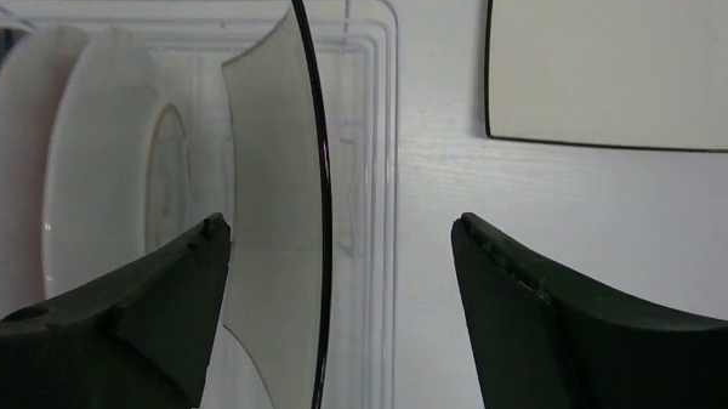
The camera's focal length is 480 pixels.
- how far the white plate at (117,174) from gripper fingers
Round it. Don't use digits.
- thirteen centimetres
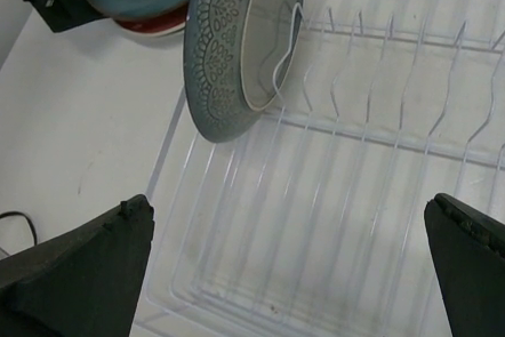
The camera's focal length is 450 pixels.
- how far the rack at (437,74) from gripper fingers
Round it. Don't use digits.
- thirty-three centimetres
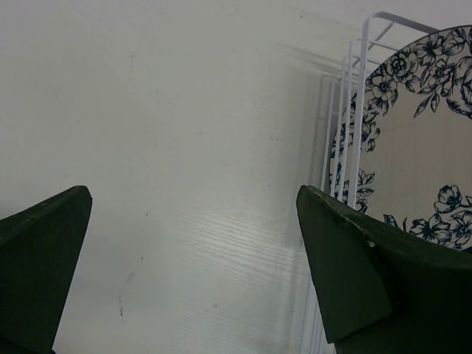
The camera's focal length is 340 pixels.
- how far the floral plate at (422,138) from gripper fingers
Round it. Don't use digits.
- twenty-six centimetres
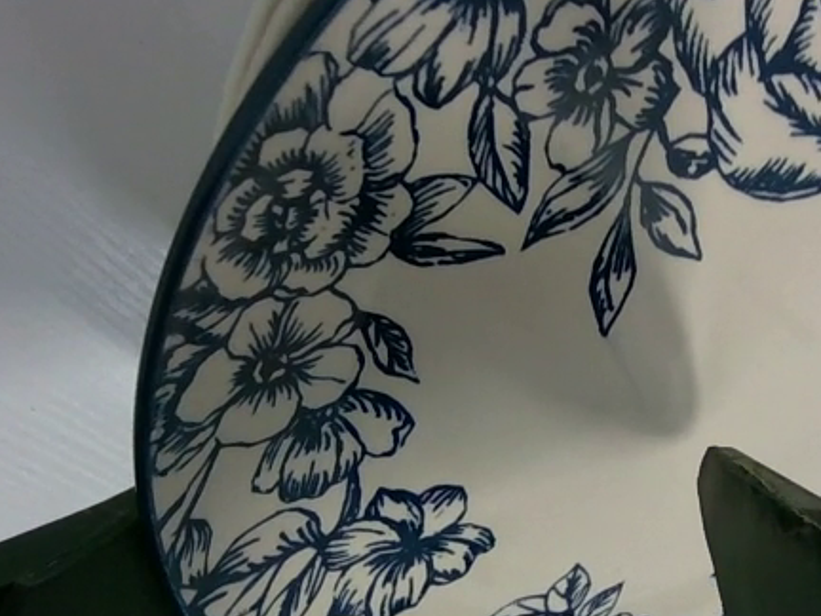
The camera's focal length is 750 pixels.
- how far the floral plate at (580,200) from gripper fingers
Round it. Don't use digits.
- six centimetres
